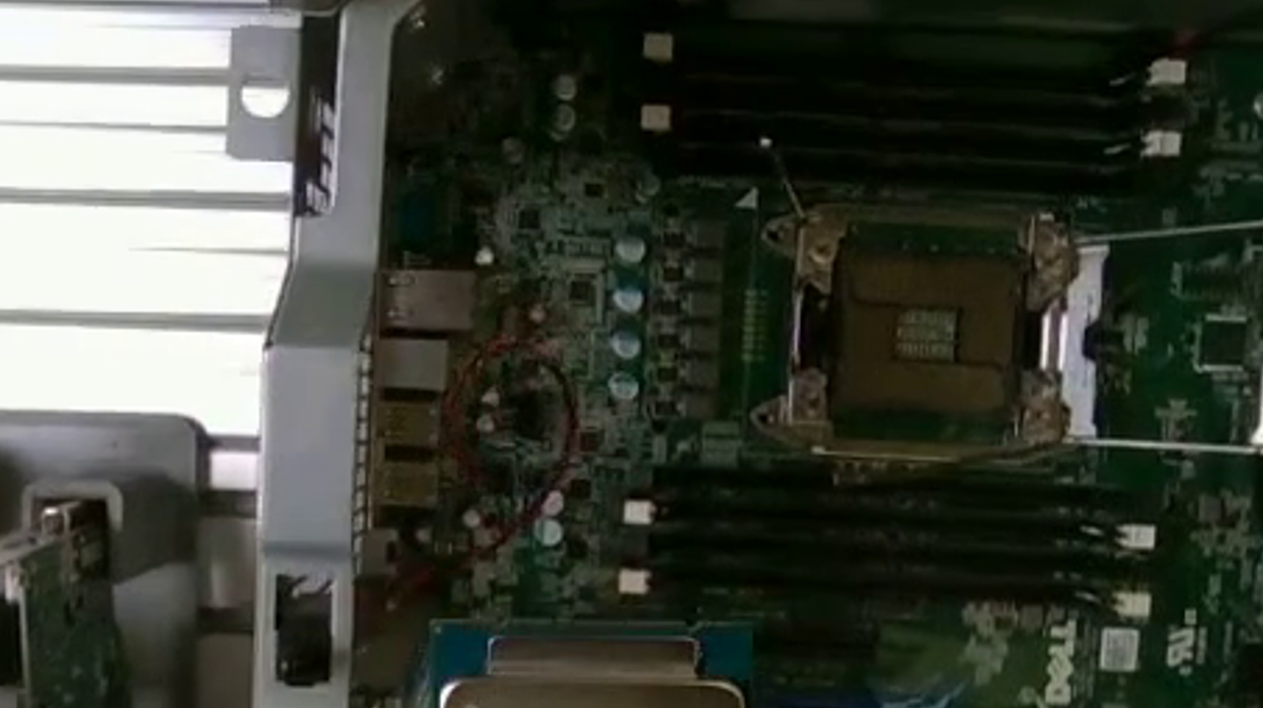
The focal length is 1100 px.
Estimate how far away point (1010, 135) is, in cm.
33.3
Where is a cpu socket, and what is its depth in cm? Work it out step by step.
Location: (927, 305)
Edges: (794, 328), (1064, 339)
Size in pixels = √((1064 − 794)² + (339 − 328)²) = 270 px
Real size ≈ 8.1 cm
Distance from the camera = focal length × real size / size in pixels = 1100 × 8.1 / 270 = 33.0 cm
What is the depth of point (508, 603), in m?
0.347
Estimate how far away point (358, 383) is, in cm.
19.0
